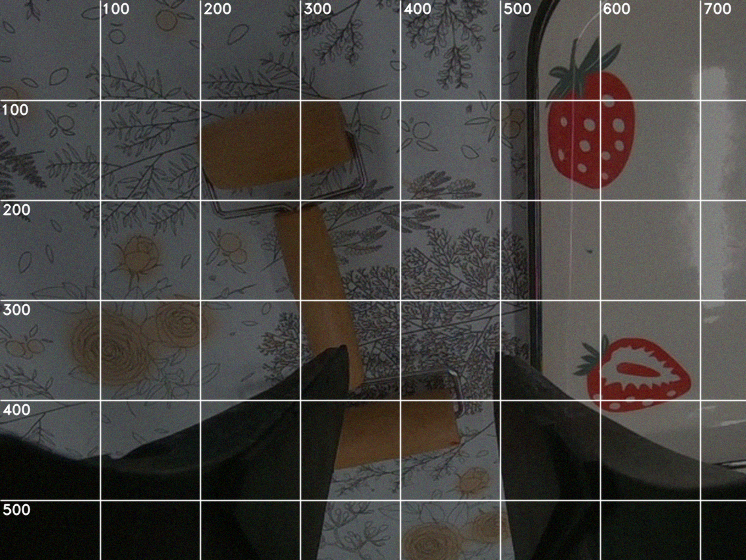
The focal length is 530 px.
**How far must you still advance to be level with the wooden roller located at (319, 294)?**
7.2 cm

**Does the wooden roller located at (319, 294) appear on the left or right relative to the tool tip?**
left

